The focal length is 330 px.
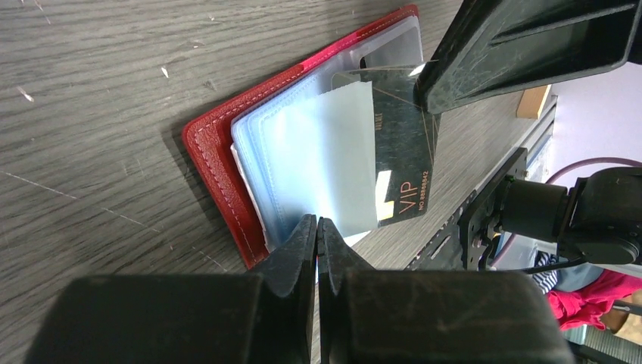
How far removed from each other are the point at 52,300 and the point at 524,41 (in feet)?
0.617

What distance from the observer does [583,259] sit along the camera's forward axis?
31.2 centimetres

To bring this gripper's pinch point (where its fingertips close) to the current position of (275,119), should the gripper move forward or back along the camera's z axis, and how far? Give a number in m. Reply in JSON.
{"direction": "back", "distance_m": 0.027}

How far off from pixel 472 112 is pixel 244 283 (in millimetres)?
303

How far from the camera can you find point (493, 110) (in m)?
0.333

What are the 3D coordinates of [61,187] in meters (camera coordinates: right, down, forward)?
(-0.070, 0.001, 0.087)

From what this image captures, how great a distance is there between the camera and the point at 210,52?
110 mm

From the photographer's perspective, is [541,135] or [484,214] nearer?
[484,214]

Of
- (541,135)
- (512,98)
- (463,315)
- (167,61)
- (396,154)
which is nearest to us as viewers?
(463,315)

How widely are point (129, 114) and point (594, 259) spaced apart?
0.379m

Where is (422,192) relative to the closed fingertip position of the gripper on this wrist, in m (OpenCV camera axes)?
(0.055, -0.014, 0.022)

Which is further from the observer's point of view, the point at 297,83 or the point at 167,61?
the point at 297,83

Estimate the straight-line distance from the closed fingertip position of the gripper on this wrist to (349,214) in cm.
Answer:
1.8

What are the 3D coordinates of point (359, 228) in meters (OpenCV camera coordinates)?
(0.019, 0.022, 0.163)

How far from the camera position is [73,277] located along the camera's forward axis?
93 millimetres

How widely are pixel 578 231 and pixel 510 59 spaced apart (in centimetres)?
25.3

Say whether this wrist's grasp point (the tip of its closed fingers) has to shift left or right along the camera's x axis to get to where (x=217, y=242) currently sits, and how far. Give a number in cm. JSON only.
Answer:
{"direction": "left", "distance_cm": 3.7}

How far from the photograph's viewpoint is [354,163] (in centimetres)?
14.7

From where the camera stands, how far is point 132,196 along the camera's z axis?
10.1 cm

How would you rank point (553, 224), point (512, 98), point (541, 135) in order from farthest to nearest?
point (541, 135)
point (512, 98)
point (553, 224)

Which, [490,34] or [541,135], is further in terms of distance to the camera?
[541,135]

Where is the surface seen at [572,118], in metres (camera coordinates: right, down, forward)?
(0.437, -0.114, 0.561)

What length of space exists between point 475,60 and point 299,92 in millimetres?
74

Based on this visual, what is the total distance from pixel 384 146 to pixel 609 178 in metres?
0.289

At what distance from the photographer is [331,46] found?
0.477 feet

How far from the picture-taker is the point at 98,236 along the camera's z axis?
0.096 metres

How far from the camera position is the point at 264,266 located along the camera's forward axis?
8.9 cm
